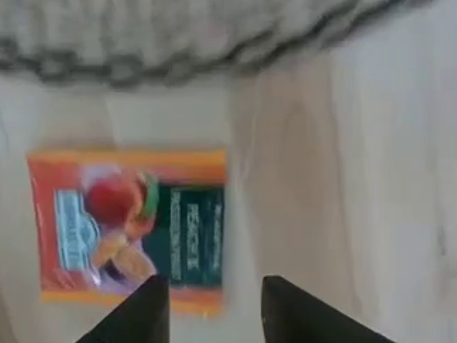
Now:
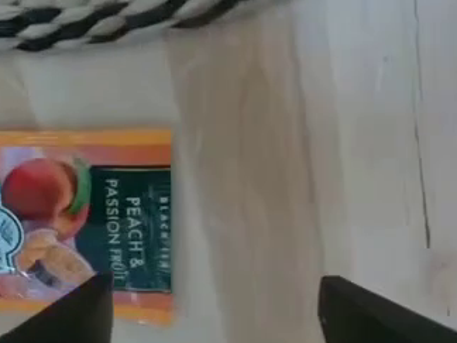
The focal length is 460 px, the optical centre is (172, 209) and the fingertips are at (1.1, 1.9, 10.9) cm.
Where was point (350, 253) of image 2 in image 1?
[375, 258]
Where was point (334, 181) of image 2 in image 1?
[362, 196]
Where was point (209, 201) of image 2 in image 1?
[255, 210]
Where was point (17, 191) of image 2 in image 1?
[97, 200]
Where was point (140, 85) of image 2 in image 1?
[202, 115]
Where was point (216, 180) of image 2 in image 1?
[262, 194]
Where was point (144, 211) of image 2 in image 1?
[201, 218]
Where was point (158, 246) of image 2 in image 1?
[211, 248]
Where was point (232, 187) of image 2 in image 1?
[275, 199]
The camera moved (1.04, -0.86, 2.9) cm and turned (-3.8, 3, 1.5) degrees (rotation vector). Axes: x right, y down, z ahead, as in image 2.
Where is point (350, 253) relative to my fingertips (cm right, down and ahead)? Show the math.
Same point in image 1: (375, 258)
Lens distortion: small
With the camera's turn undone = (375, 258) rotated by (3.8, -3, -1.5) degrees = (347, 222)
Disparity in y = 222 - 253 = -31 px
Pixels from centre = 222 - 209 = 13 px
Depth = (focal length * move down - pixels from centre * move ahead) / disparity = (460 * (-0.86) - 13 * 2.9) / (-31) = (-395.6 - 37.7) / (-31) = -433.3 / (-31) = 14.0 cm
Right of the camera = (x - centre x) * depth / focal length = (350 - 172) * 14.0 / 460 = 5.4 cm
Down from the camera = (y - centre y) * depth / focal length = (253 - 209) * 14.0 / 460 = 1.3 cm
Offset = (right, down, depth) - fingertips = (5.4, 1.3, 14.0) - (1.1, 1.9, 10.9) = (4.3, -0.6, 3.1) cm
Would the fingertips close on that exact spot? no
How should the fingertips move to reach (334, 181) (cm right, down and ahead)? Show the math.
Same point in image 1: (362, 196)
Lens distortion: small
With the camera's turn undone = (362, 196) rotated by (3.8, -3, -1.5) degrees = (334, 161)
Disparity in y = 161 - 181 = -20 px
Pixels from centre = 161 - 209 = -48 px
Depth = (focal length * move down - pixels from centre * move ahead) / disparity = (460 * (-0.86) - (-48) * 2.9) / (-20) = (-395.6 - (-139.2)) / (-20) = -256.4 / (-20) = 12.8 cm
Right of the camera = (x - centre x) * depth / focal length = (334 - 172) * 12.8 / 460 = 4.5 cm
Down from the camera = (y - centre y) * depth / focal length = (181 - 209) * 12.8 / 460 = -0.8 cm
Offset = (right, down, depth) - fingertips = (4.5, -0.8, 12.8) - (1.1, 1.9, 10.9) = (3.4, -2.7, 1.9) cm
Would the fingertips close on that exact spot? no
